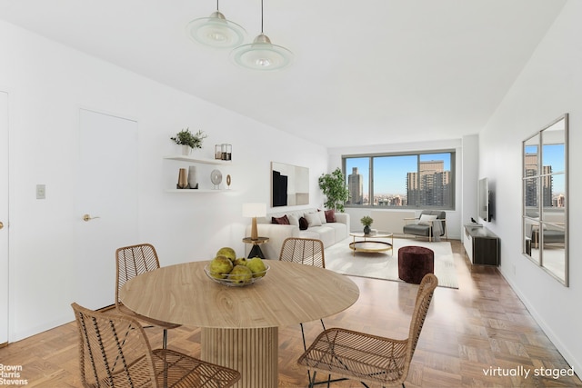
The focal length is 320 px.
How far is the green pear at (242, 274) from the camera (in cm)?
156.1
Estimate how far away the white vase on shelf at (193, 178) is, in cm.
416.4
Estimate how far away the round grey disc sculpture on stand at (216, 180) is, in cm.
463.3
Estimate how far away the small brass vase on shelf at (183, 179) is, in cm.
406.6
